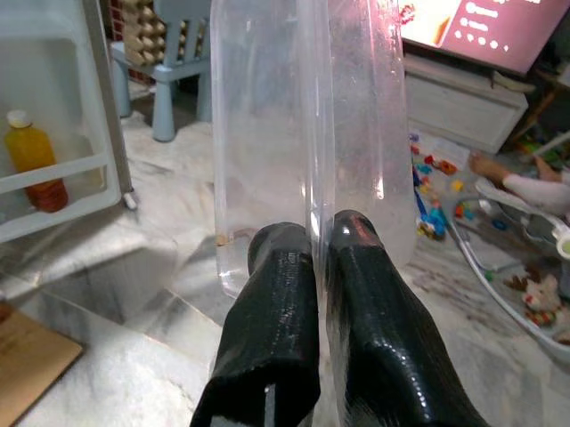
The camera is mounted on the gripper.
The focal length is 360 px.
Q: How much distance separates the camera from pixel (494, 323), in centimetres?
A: 102.0
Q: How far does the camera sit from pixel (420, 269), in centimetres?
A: 112.9
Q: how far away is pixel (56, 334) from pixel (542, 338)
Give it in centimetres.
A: 120.6
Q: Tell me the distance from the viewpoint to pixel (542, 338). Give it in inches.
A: 38.0
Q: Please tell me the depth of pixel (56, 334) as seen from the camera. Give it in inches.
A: 31.5
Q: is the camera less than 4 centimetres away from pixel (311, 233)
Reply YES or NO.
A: NO
